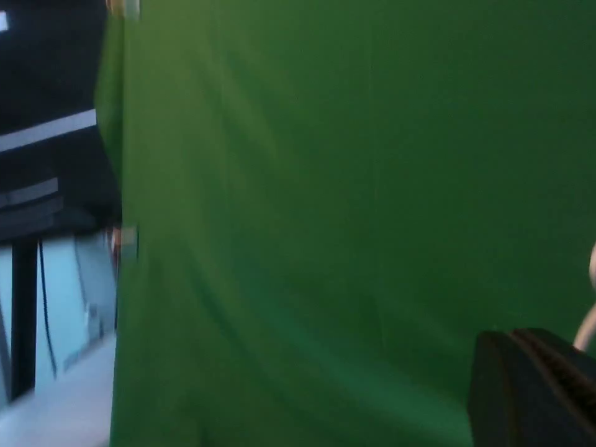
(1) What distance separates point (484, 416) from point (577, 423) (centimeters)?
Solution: approx. 2.1 centimeters
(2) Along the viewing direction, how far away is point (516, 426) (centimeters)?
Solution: approx. 9.0 centimeters
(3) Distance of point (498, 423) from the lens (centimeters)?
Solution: approx. 9.9 centimeters
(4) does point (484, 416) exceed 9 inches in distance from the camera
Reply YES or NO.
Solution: NO
